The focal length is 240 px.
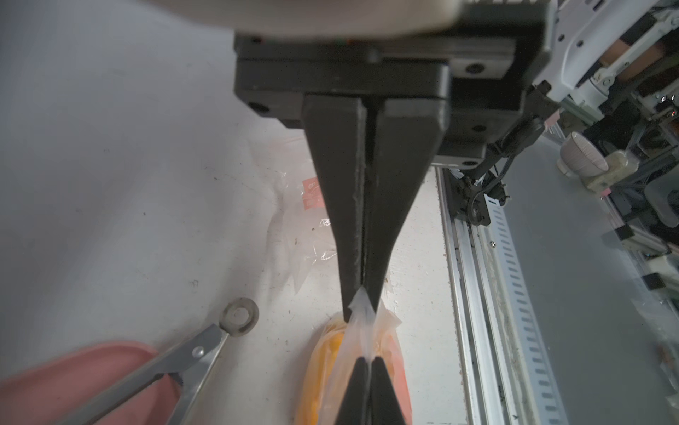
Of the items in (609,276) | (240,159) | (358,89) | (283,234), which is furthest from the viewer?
(609,276)

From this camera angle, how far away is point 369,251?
0.311 feet

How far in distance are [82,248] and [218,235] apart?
0.261ft

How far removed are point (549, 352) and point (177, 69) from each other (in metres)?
0.524

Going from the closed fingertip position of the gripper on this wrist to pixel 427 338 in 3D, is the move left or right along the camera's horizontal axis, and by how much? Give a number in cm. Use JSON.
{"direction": "right", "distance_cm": 7.2}

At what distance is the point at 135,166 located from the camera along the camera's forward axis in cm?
19.7

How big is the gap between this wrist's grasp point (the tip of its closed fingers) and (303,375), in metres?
0.105

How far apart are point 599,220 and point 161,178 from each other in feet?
2.448

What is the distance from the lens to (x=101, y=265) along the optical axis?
160mm

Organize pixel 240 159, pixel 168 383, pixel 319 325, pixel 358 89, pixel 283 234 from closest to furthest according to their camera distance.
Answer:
pixel 358 89 → pixel 168 383 → pixel 319 325 → pixel 283 234 → pixel 240 159

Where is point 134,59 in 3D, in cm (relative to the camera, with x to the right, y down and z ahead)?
(-22.6, -15.7, 24.5)

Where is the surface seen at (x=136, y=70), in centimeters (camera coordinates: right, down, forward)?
(-21.9, -14.3, 23.9)

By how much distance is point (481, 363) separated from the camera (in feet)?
0.807

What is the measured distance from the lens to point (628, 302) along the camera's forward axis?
1.308ft

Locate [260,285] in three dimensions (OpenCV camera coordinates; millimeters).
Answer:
(-76, 48, 192)

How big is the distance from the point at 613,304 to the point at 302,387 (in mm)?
499

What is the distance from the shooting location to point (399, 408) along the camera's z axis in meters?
0.066

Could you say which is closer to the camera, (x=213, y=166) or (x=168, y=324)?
(x=168, y=324)

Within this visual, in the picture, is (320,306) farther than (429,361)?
No

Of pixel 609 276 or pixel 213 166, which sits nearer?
pixel 213 166

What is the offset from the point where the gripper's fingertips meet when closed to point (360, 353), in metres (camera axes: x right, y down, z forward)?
(0.002, -0.001, 0.001)

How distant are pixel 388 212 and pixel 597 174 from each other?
698 millimetres

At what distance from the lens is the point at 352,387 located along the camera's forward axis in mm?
73

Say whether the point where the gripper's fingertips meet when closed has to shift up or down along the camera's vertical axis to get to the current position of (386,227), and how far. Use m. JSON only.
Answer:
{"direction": "up", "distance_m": 0.049}

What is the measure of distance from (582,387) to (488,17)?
0.393m

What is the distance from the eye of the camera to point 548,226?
0.413m

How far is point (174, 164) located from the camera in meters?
0.210
